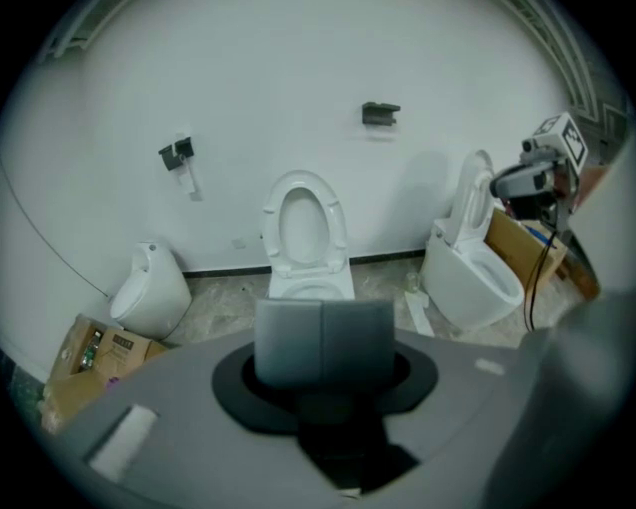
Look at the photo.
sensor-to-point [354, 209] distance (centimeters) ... 91.5
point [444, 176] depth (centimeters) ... 76.3
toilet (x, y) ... [303, 232]
